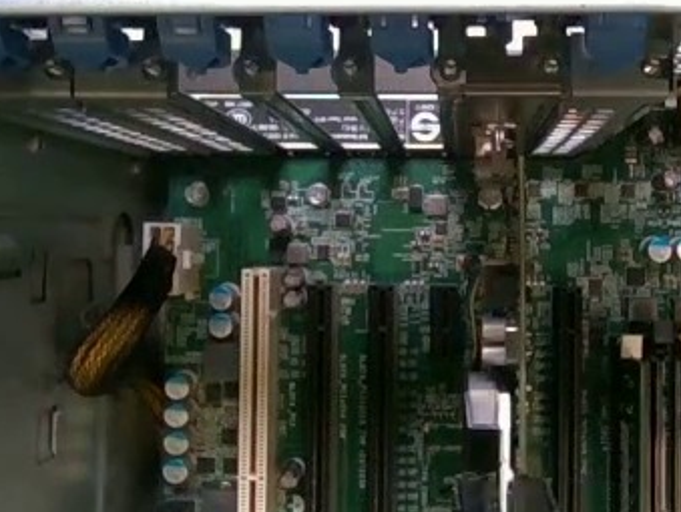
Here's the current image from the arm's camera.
What is the depth value of the point at (567, 510), in centimetres?

25.8 cm

What is the depth value of the point at (37, 366), in centimetres?

21.7 cm

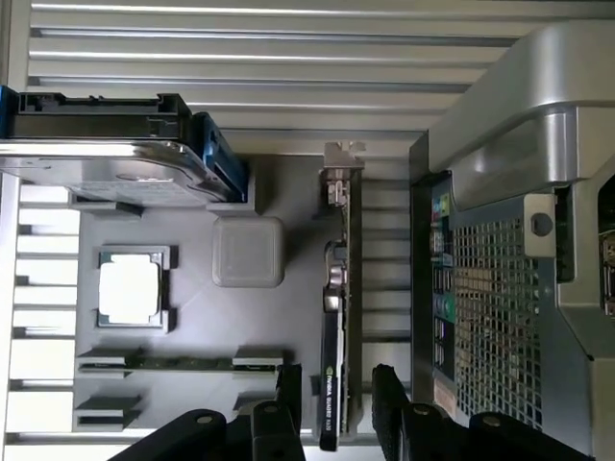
What is the depth value of the silver hard drive at (105, 173), in centimetres?

17.7 cm

What is the depth value of the point at (20, 59), in centimetres?

30.6 cm

